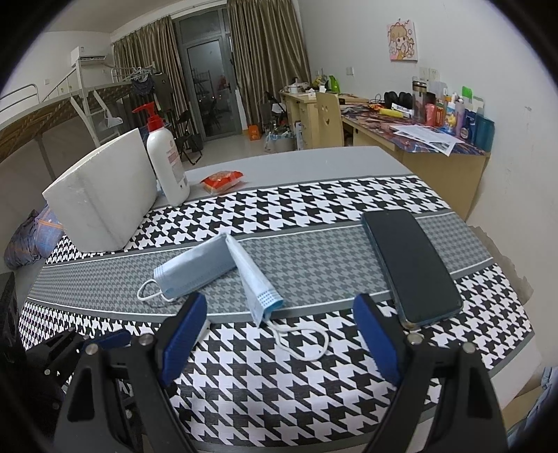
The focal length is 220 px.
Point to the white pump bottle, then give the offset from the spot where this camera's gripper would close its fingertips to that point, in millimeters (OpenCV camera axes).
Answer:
(167, 167), offset (-190, -155, 186)

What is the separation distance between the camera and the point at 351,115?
81.3 centimetres

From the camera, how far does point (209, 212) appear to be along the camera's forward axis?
1.094 ft

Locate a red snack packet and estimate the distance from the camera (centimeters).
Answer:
(223,181), 36.0 centimeters

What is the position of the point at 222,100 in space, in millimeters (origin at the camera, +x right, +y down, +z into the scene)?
(-1014, -2443, 3142)

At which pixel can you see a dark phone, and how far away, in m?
(412, 268), 0.187 m

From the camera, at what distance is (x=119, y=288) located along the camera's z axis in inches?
8.97

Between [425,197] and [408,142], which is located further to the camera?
[408,142]

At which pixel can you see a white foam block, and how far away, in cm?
[101, 195], 23.8 cm

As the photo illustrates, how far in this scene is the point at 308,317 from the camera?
0.183 metres

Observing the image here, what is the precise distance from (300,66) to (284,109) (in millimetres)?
1043

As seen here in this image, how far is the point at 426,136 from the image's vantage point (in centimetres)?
55.7

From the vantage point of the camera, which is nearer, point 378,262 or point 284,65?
point 378,262

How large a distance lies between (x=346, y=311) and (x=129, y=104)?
175.76 inches

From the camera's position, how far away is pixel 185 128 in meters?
2.743

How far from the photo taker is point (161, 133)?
28.7cm

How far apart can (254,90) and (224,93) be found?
58.1 centimetres

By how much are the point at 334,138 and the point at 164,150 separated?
920mm

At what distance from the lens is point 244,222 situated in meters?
0.299

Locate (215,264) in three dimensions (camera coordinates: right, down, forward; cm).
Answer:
(-6.6, 2.8, 21.5)

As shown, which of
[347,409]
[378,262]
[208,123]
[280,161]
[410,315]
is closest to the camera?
[347,409]
